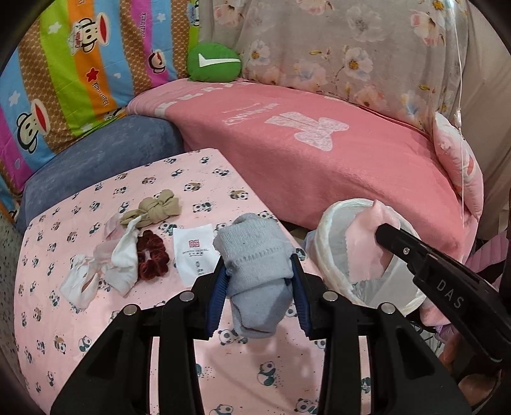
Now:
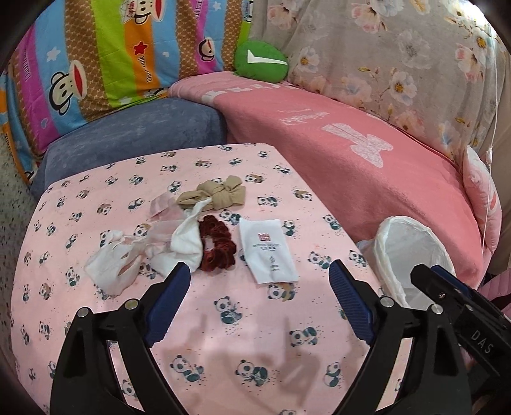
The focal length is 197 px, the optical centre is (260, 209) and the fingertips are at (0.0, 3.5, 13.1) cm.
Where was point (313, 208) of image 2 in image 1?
[248, 207]
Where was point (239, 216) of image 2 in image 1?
[175, 226]
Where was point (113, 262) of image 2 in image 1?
[77, 281]
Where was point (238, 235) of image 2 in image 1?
[172, 244]
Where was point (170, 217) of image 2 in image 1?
[116, 237]
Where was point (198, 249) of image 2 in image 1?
[133, 262]
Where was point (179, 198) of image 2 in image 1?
[120, 219]
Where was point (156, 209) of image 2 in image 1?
[107, 230]
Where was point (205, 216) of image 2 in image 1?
[144, 231]
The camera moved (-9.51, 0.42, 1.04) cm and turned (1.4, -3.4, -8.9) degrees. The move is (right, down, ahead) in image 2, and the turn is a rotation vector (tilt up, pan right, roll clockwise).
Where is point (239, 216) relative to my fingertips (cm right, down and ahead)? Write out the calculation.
In image 1: (175, 226)
Lens distortion: too large to triangulate
Depth by eye ≈ 30.8 cm
Right of the camera = (x - centre x) * depth / focal length = (239 - 260) * 30.8 / 197 = -3.3 cm
Down from the camera = (y - centre y) * depth / focal length = (216 - 209) * 30.8 / 197 = 1.1 cm
From the fingertips = (right, down, depth) - fingertips = (-3.3, 1.1, 30.8) - (0.0, 3.5, 13.1) = (-3.3, -2.4, 17.7) cm
Would closing now pinch that exact spot? no
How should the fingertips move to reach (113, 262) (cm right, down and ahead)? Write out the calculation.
In image 1: (77, 281)
Lens distortion: too large to triangulate
Depth by eye ≈ 18.7 cm
Right of the camera ≈ -18.2 cm
Down from the camera ≈ 6.5 cm
From the fingertips = (right, down, depth) - fingertips = (-18.2, 6.5, 18.7) - (0.0, 3.5, 13.1) = (-18.2, 3.0, 5.6) cm
Would closing now pinch that exact spot? no
